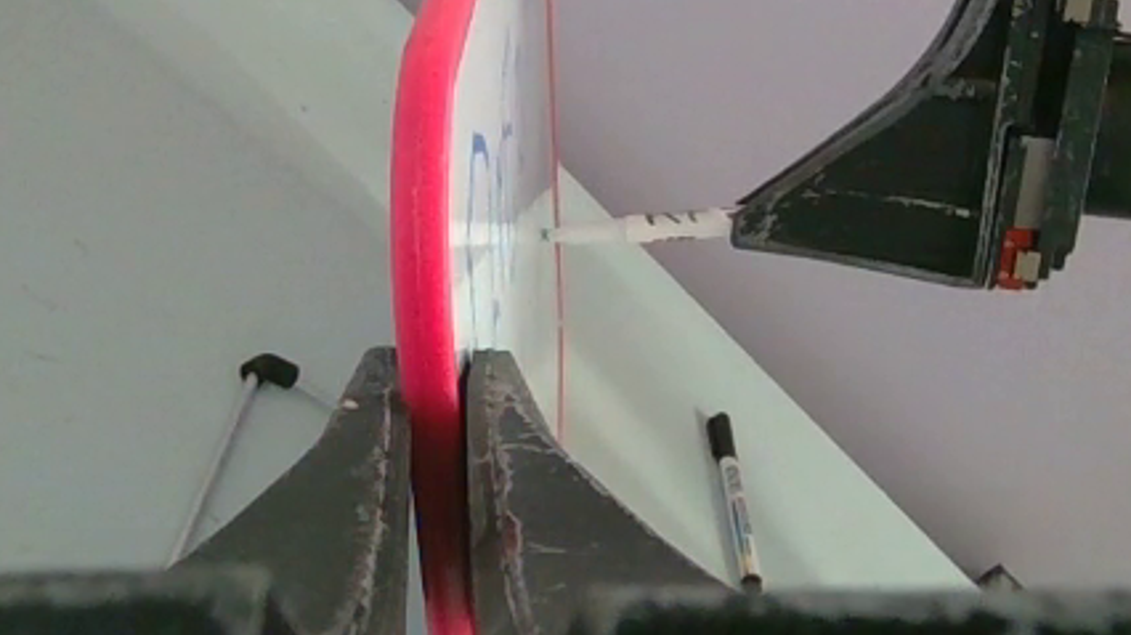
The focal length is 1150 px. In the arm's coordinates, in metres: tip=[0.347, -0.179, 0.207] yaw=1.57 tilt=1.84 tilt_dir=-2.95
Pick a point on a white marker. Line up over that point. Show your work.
White marker: at (707, 224)
Where the gripper would land: below the image
Offset right in the image ~ 0.136 m
Offset up in the image ~ 0.225 m
Image right, in the arm's axes = (cos(yaw), sin(yaw)) = (cos(1.57), sin(1.57)) = (0.001, 1.000)
Image up, in the arm's axes = (-sin(yaw), cos(yaw)) = (-1.000, 0.001)
Move = offset right * image right + offset up * image up = 0.136 * (0.001, 1.000) + 0.225 * (-1.000, 0.001) = (-0.225, 0.136) m
New position = tip + move = (0.347, -0.179) + (-0.225, 0.136) = (0.122, -0.043) m
Length of the move = sqrt((-0.225)**2 + 0.136**2) = 0.263 m
Lined up before the move (within 0.02 m)? 0.263 >= 0.02, so no
